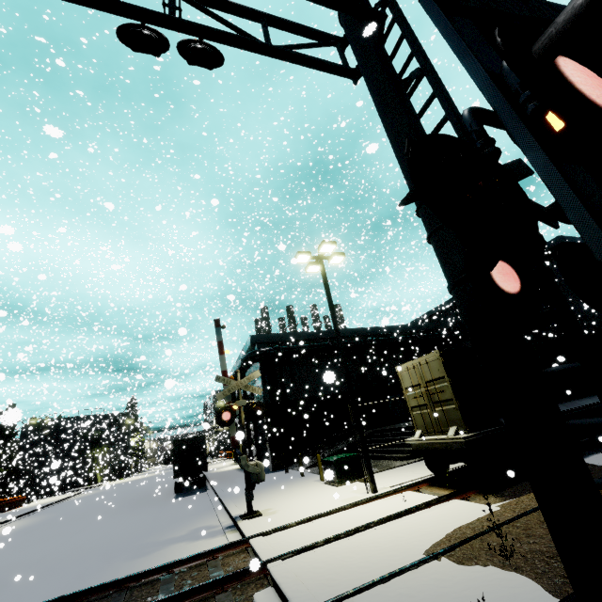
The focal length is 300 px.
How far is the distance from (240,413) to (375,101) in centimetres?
1104

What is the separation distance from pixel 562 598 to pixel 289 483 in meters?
14.0

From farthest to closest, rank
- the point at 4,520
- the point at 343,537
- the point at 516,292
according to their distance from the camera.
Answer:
the point at 4,520 > the point at 343,537 > the point at 516,292

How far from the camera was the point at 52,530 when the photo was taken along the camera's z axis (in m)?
17.4

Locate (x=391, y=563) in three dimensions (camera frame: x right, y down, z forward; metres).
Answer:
(1.63, 4.72, 5.41)

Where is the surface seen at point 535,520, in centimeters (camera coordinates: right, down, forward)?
(458, 429, 588)

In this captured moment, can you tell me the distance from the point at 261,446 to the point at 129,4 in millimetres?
31213

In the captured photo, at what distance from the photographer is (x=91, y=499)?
30.3 meters

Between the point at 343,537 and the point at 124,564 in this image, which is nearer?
the point at 343,537

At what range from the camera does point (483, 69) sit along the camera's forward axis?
1479 millimetres

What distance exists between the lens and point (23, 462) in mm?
53156

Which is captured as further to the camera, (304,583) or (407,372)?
(407,372)

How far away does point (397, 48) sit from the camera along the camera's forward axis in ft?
15.9

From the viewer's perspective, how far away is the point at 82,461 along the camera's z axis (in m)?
54.5

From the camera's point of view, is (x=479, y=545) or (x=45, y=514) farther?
(x=45, y=514)

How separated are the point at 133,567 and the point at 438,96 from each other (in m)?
13.1

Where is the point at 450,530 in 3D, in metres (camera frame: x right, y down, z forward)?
(3.16, 4.85, 6.38)

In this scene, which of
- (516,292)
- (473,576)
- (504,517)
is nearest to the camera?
(516,292)

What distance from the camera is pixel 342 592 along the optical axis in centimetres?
482

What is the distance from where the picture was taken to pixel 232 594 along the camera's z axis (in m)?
5.79

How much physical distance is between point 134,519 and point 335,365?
18.3 metres

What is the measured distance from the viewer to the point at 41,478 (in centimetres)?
5169

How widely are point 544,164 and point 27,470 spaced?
251ft
